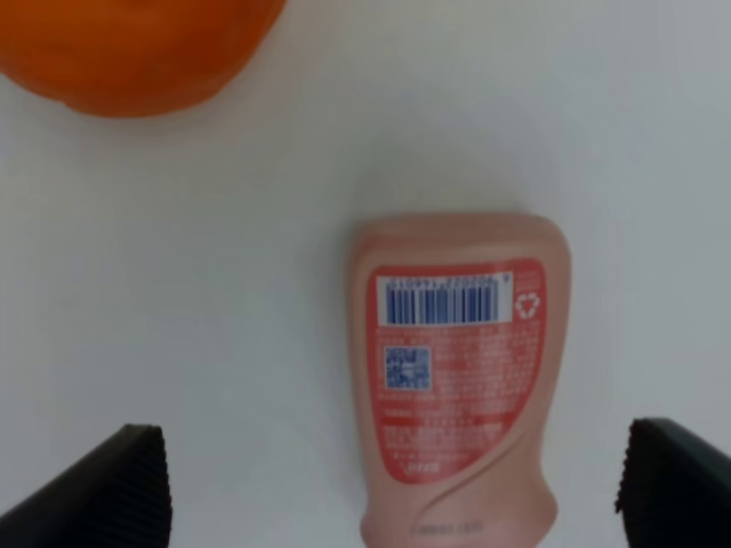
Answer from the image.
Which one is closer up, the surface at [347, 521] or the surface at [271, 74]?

The surface at [271, 74].

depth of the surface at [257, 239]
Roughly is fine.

Around 19 centimeters.

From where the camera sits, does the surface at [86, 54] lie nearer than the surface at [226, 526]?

Yes.

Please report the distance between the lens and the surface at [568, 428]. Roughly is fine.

Around 20 centimeters.

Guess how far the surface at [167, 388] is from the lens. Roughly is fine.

Around 20 centimeters.

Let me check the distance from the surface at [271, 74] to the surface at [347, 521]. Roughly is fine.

Around 13 centimeters.

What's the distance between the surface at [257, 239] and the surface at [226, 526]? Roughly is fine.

Around 9 centimeters.

